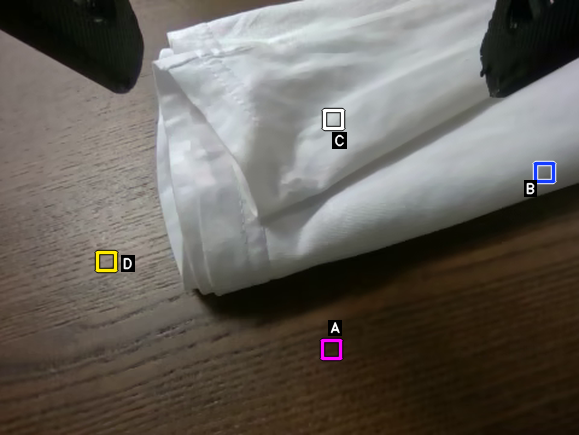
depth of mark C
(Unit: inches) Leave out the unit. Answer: 5.7
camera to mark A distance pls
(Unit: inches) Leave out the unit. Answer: 5.0
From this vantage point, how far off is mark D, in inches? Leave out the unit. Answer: 6.2
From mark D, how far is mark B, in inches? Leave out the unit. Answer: 6.6
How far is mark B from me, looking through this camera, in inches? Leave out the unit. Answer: 5.2
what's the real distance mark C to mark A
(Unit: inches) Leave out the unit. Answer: 3.2
